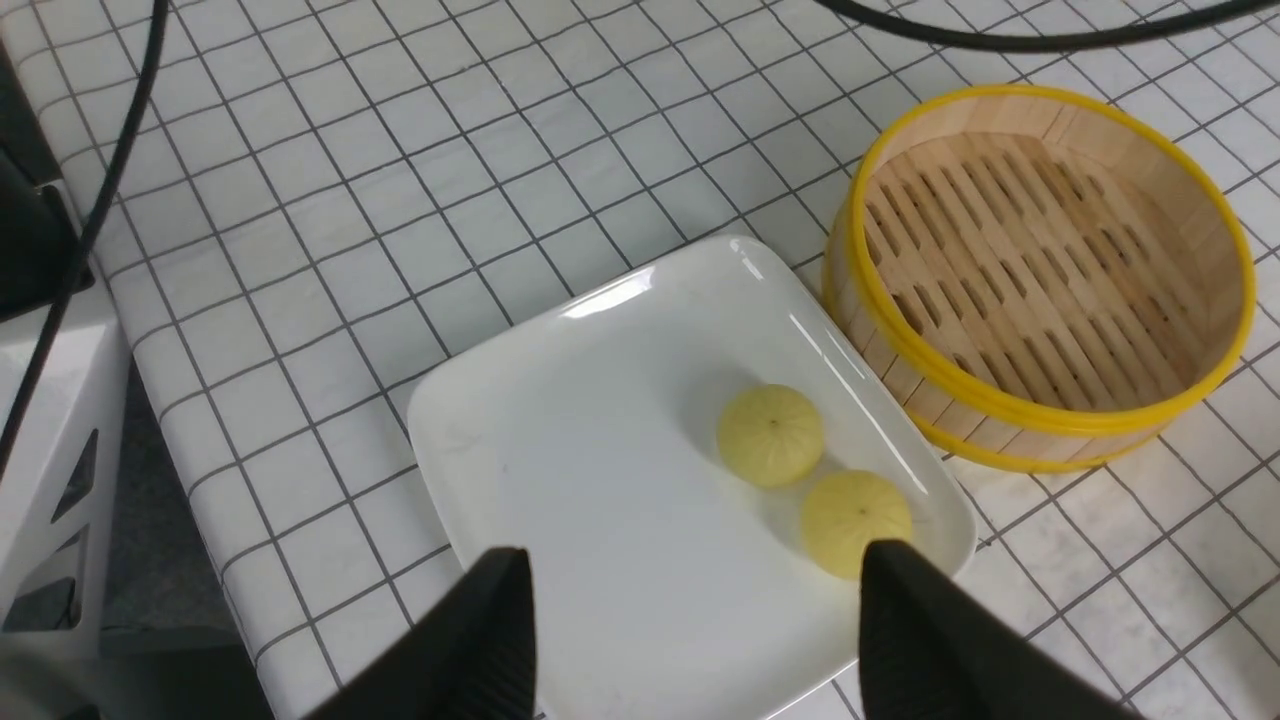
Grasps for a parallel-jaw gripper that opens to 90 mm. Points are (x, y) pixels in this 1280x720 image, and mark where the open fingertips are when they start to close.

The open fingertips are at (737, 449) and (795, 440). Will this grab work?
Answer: No

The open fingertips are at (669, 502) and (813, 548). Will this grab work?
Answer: No

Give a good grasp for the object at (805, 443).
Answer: [[699, 423], [836, 470]]

